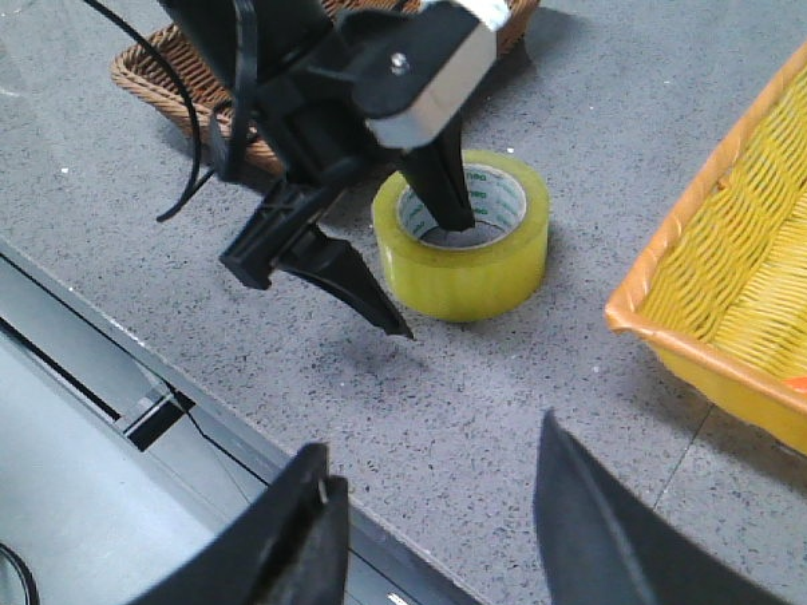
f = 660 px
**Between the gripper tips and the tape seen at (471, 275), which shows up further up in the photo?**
The tape seen at (471, 275)

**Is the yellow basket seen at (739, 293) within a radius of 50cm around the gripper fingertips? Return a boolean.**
True

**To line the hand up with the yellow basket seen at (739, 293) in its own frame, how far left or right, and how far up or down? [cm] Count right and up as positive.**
[17.6, -5.6]

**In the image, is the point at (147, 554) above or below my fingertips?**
Below

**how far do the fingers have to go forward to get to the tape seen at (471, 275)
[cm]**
26.1

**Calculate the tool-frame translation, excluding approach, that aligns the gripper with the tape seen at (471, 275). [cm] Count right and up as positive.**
[2.2, -4.5]

